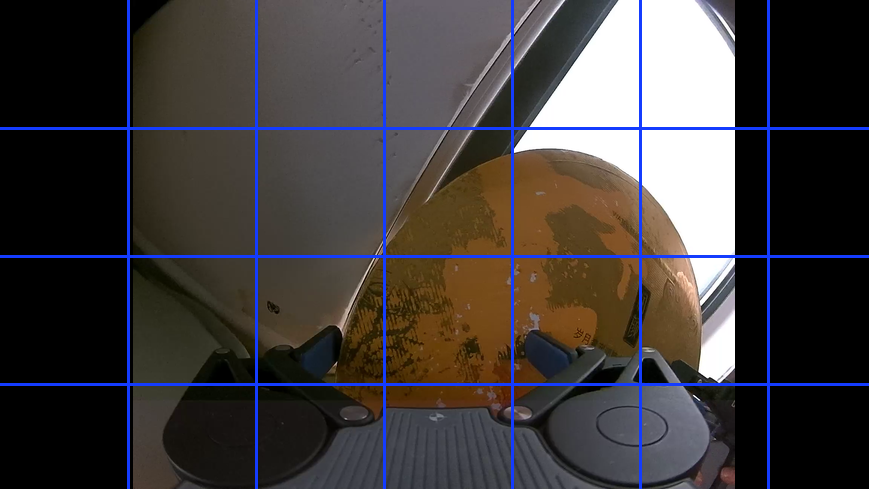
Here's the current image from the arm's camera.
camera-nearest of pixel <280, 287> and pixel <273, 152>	pixel <273, 152>
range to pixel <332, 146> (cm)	15.8
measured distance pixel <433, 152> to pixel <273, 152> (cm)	11.2
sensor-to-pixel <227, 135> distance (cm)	15.2
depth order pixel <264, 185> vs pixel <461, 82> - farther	pixel <264, 185>
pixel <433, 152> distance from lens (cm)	16.0
